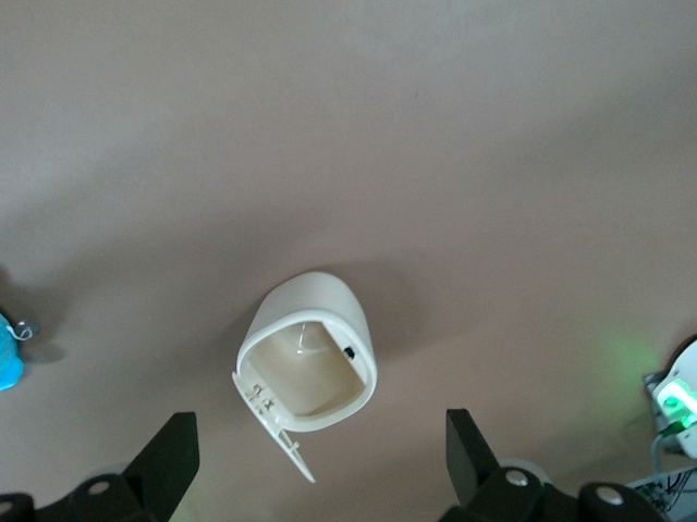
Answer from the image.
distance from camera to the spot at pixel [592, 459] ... 64.9 centimeters
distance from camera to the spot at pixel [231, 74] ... 44.0 centimeters
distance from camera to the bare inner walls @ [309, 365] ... 52.3 centimeters
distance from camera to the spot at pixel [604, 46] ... 44.3 centimeters
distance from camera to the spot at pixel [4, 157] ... 46.1 centimeters
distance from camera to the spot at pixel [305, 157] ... 47.3 centimeters
